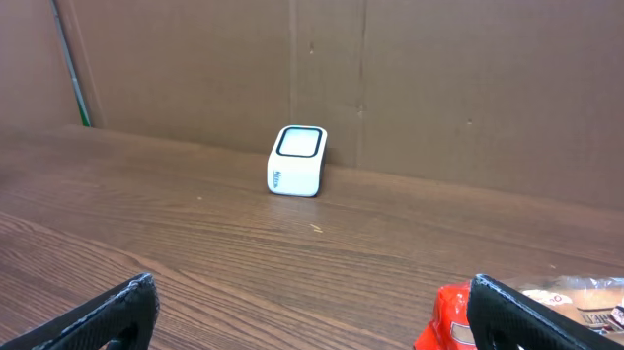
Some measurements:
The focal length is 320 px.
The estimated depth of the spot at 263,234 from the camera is 44.8cm.
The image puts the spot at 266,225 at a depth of 46.9cm.
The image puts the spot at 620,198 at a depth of 50.5cm.
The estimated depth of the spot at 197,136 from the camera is 81.9cm.
